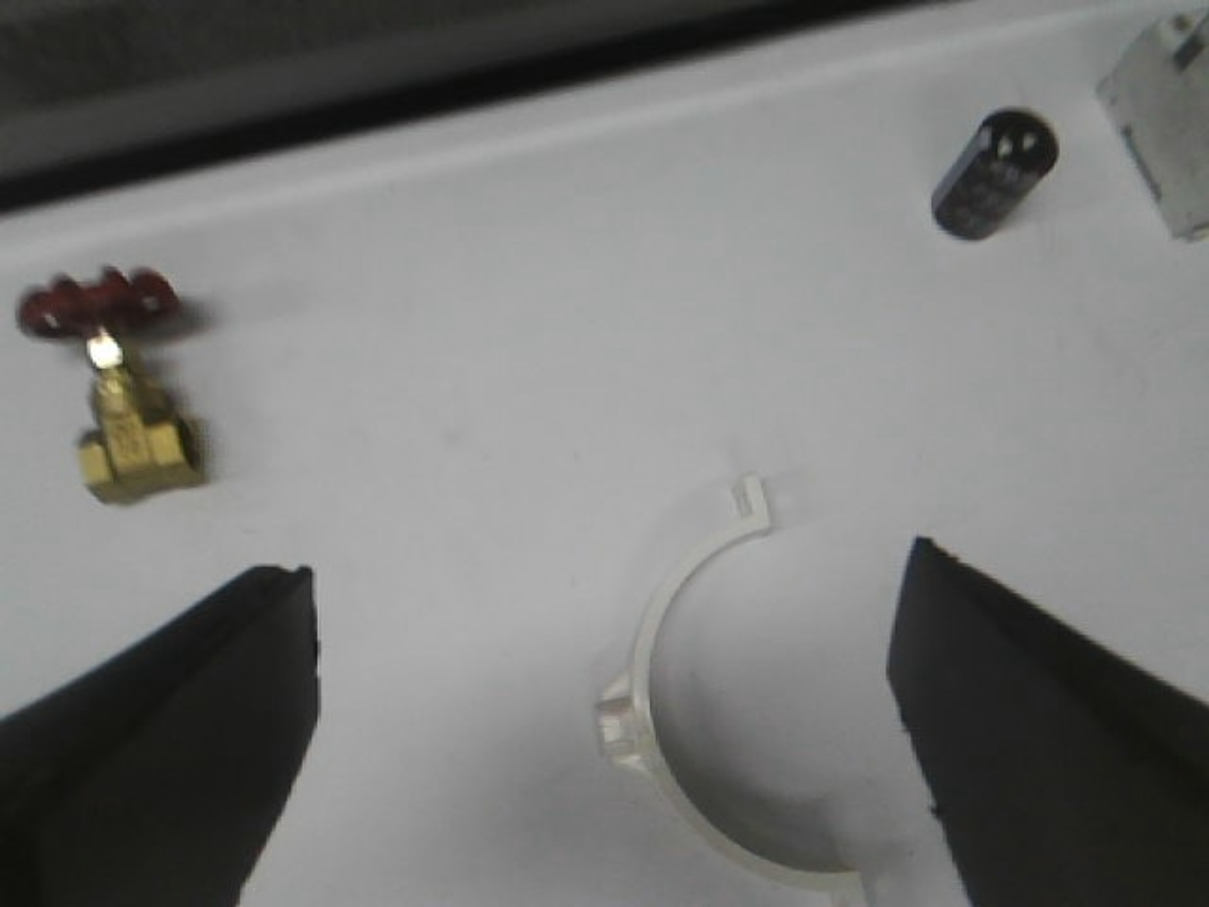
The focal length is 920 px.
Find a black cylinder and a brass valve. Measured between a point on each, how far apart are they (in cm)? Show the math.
Black cylinder: pixel (1009, 152), depth ≈ 32.6 cm
Brass valve: pixel (140, 452), depth ≈ 31.6 cm
Difference across the image ≈ 31.6 cm
Depth difference = 32.6 - 31.6 = 1.0 cm
Distance = √(difference across the image² + depth difference²) = √(31.6² + 1.0²) = 31.6 cm
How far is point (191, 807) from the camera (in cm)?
8.0
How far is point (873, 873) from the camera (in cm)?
30.2
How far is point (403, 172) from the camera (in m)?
0.377
